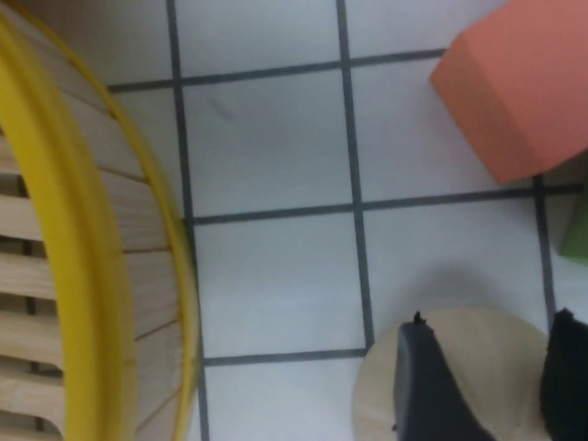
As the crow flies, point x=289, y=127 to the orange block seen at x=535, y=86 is 7 cm.
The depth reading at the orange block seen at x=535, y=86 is 13 cm.
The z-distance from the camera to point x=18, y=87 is 10 cm.
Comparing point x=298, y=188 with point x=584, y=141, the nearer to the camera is point x=584, y=141.
